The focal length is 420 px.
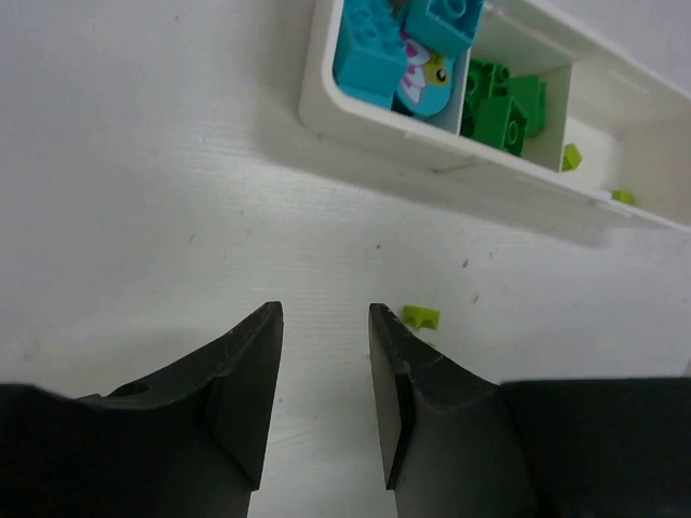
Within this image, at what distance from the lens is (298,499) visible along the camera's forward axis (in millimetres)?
243

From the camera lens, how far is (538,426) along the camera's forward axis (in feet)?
0.106

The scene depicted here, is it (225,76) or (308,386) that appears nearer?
(225,76)

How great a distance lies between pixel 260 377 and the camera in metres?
0.111

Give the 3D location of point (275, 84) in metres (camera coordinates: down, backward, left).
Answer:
(-0.098, -0.229, 0.039)

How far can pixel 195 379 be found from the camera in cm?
8.0

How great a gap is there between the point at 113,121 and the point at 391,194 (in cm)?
15.4

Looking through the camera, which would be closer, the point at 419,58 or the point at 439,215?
the point at 419,58

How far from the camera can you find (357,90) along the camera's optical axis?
0.210 m

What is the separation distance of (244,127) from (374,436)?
198mm

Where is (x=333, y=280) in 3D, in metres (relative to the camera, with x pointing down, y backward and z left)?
(0.009, -0.248, 0.009)

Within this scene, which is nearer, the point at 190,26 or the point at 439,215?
the point at 190,26

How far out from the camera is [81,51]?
0.622ft

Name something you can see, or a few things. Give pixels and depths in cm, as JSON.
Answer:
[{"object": "tray", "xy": [378, 121], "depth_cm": 18.8}]

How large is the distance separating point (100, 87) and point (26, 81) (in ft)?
0.092

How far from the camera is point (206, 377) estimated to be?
8.1cm

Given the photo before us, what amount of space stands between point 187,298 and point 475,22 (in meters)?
0.202

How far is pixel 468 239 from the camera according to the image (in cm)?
29.2
